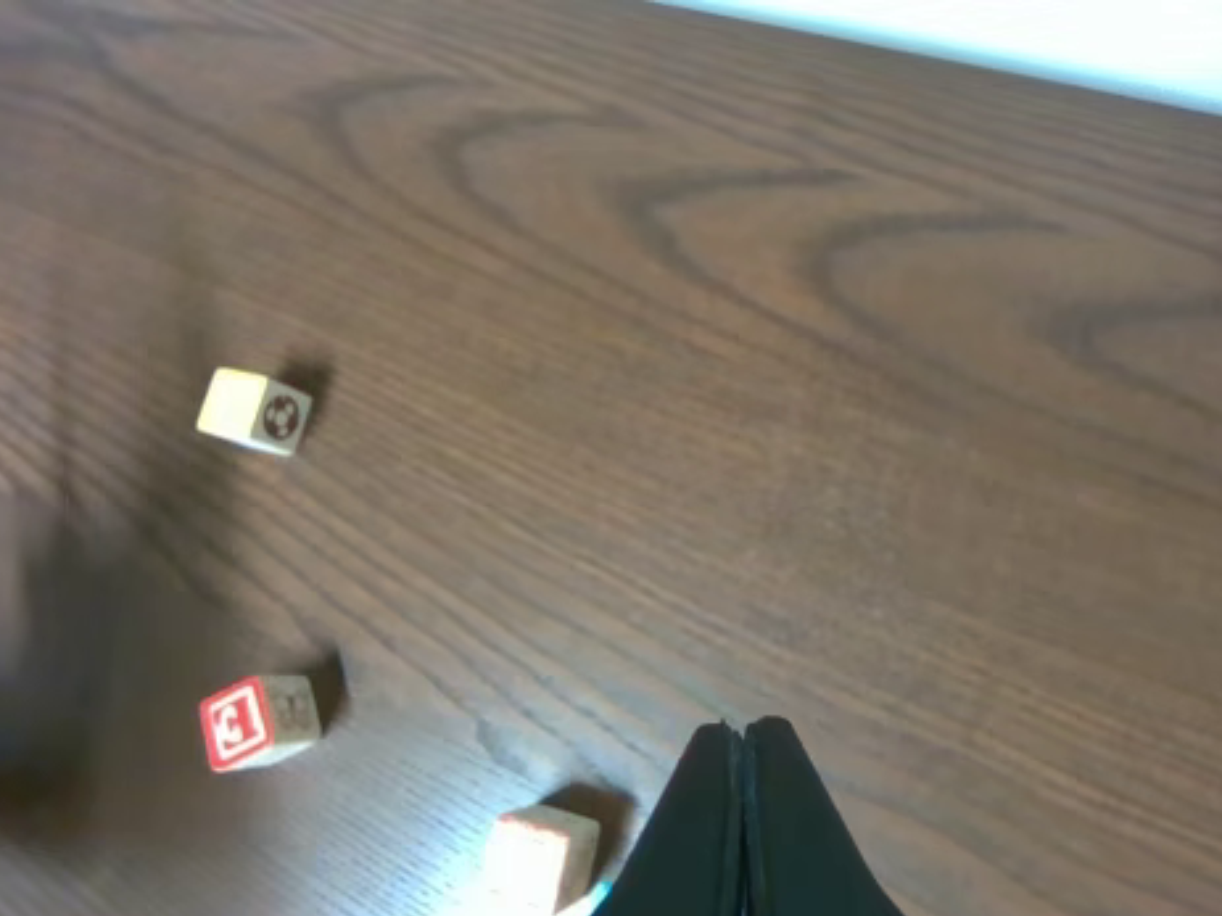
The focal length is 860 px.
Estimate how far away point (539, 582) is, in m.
0.36
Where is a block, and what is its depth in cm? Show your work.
Pixel: (254, 413)
Edges: (244, 443), (267, 379)
Apparent size = √((267 - 244)² + (443 - 379)²) = 68 px
Actual size ≈ 3.1 cm
Depth = focal length × actual size / apparent size = 860 × 3.1 / 68 = 39.2 cm
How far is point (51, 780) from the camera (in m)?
0.40
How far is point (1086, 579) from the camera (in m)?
0.31
